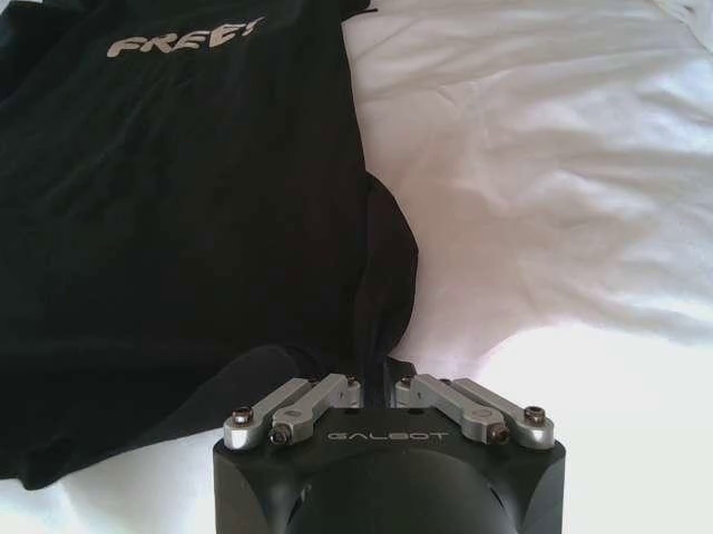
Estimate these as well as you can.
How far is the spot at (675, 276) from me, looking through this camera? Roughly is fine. 238 millimetres.
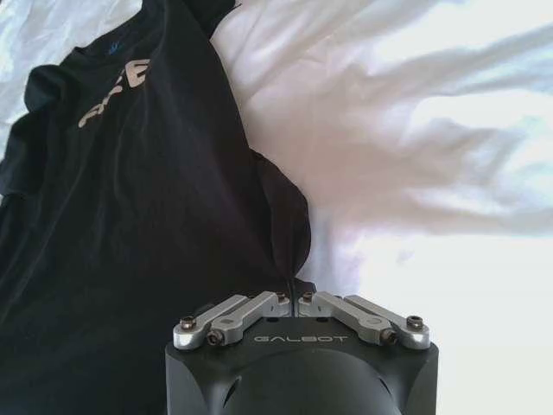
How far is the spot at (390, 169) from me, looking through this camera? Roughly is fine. 240 millimetres.
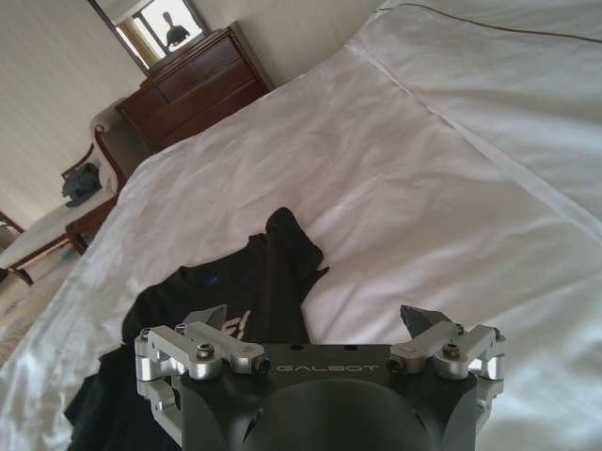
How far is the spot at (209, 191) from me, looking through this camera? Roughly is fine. 1005 millimetres.
